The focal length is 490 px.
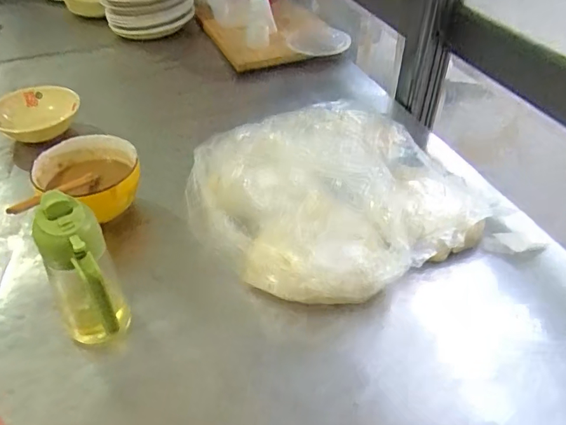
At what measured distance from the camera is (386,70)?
1.135m

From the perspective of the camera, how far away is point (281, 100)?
100.1 centimetres

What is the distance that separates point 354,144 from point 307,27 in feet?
2.089

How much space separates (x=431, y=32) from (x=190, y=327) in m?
0.724

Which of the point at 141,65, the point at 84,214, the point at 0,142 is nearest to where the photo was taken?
the point at 84,214

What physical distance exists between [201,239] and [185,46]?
72.8 cm

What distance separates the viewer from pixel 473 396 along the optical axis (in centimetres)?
52.9

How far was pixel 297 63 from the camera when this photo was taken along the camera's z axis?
1.153 m

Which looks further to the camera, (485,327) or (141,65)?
(141,65)

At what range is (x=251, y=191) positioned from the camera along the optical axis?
2.046 ft

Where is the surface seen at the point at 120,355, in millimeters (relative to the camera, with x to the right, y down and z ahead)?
(-184, 162, 543)

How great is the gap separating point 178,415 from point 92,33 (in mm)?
1142

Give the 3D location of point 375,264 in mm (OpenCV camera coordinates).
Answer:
(110, 62, 594)

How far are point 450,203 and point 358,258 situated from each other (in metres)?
0.180

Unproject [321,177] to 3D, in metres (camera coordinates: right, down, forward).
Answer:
(0.050, -0.046, 0.649)

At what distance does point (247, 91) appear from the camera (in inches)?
41.59

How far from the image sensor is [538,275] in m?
0.654

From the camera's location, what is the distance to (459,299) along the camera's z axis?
631 mm

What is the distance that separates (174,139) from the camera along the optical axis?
35.28 inches

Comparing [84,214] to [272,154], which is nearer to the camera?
[84,214]

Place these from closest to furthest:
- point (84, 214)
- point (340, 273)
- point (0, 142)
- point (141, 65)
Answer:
point (84, 214)
point (340, 273)
point (0, 142)
point (141, 65)

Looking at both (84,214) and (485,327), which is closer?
(84,214)

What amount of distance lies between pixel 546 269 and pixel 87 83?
0.970 m
